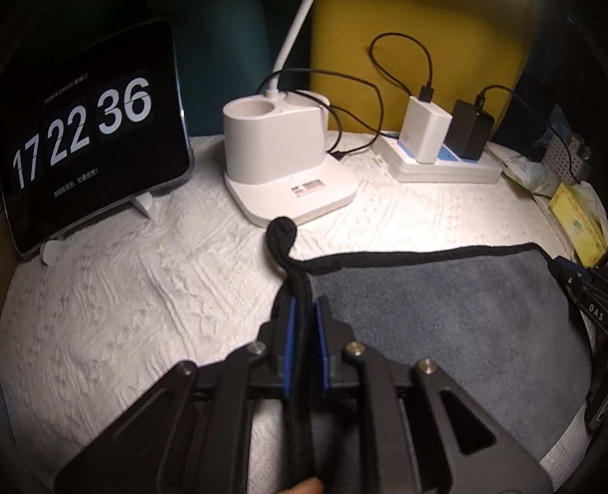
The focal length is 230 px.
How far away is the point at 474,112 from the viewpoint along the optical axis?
0.583 ft

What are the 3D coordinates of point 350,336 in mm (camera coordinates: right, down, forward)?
(19, 36, 87)

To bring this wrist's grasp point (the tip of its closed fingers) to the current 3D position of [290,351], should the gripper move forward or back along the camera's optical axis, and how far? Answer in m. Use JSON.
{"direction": "back", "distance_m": 0.051}

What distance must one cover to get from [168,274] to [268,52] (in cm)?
23.2

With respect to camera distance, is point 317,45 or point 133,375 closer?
point 133,375

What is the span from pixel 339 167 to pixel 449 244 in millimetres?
124

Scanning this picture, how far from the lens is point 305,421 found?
8.4 cm

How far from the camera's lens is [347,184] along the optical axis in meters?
0.198

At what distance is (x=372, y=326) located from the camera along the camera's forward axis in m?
0.120

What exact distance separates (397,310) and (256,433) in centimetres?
10.5

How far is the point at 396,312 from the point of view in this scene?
0.126 meters

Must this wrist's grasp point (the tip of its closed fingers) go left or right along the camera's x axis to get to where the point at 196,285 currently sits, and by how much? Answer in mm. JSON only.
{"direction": "left", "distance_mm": 68}

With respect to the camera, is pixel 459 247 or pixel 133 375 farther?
pixel 459 247

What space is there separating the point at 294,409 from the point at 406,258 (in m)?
0.119

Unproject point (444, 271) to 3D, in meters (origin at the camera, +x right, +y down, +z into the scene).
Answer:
(0.102, 0.018, 0.145)

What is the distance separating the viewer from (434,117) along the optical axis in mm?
166

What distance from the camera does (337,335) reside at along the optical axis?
0.085 metres

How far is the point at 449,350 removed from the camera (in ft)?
0.357

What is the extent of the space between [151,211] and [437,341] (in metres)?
0.240

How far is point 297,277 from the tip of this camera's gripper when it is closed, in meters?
0.017

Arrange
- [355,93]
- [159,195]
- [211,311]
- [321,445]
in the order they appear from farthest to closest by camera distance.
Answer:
[355,93] → [159,195] → [211,311] → [321,445]

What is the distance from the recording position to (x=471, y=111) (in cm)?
18.1

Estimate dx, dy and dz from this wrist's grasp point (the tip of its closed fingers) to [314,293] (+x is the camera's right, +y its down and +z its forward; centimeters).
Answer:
(0.7, -0.7, 0.1)

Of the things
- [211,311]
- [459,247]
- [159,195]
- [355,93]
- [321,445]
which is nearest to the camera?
[321,445]

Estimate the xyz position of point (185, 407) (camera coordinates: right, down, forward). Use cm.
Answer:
(-3.4, 4.7, 4.9)

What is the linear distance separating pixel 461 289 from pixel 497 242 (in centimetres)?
10.2

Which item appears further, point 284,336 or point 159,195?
point 159,195
